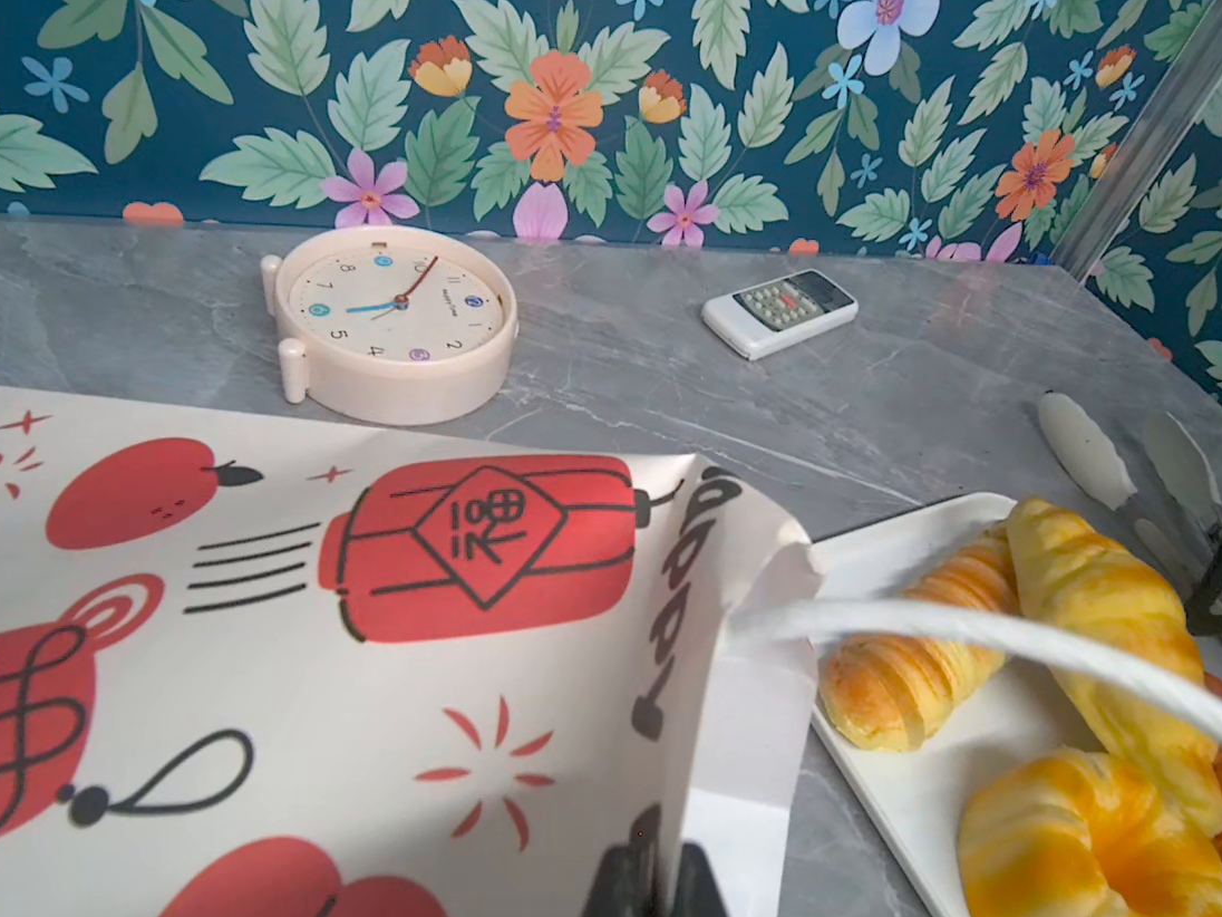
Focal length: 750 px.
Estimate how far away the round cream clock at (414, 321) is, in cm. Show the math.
Physical size ≈ 12.4 cm
Endpoints: (279, 343), (515, 305)
Size in pixels = √((515 − 279)² + (343 − 305)²) = 239 px
Depth = focal length × physical size ÷ size in pixels = 750 × 12.4 ÷ 239 = 38.9 cm
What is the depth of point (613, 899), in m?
0.08
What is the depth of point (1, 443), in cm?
24.0
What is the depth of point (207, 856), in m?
0.14
